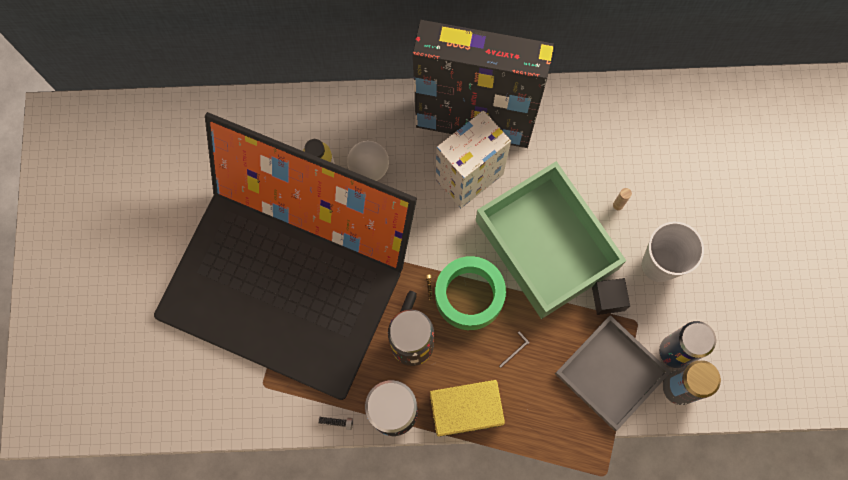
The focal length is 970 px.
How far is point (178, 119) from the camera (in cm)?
161.3
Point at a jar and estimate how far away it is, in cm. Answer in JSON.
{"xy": [411, 337], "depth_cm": 137.6}
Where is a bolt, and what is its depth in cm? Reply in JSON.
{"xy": [337, 422], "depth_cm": 147.4}
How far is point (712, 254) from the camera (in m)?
1.55
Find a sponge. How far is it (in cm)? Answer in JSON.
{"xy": [467, 408], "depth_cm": 145.8}
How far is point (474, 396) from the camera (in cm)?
146.2
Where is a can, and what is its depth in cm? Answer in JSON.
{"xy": [391, 408], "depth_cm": 138.3}
